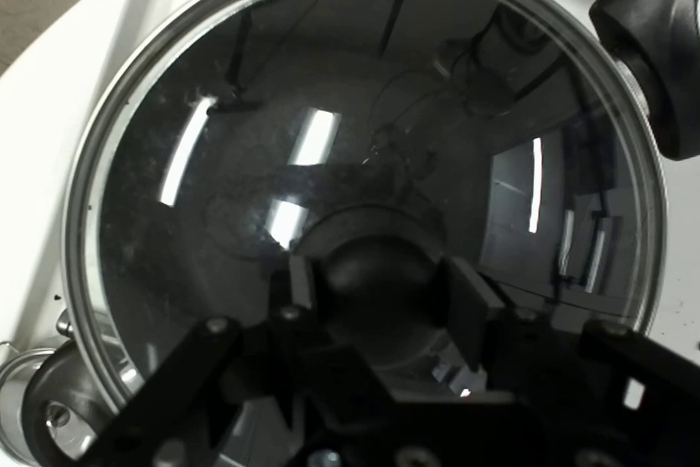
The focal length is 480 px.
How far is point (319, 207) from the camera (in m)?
0.20
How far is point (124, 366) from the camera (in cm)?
21.7
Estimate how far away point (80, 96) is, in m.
0.32
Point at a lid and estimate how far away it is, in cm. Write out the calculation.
Pixel: (310, 125)
Edge pixels: (65, 217), (647, 131)
Apparent span = sqrt((647 - 65)^2 + (217 - 131)^2) = 588 px
Actual span ≈ 25.4 cm
Distance = focal length * actual span / apparent span = 480 * 25.4 / 588 = 20.7 cm
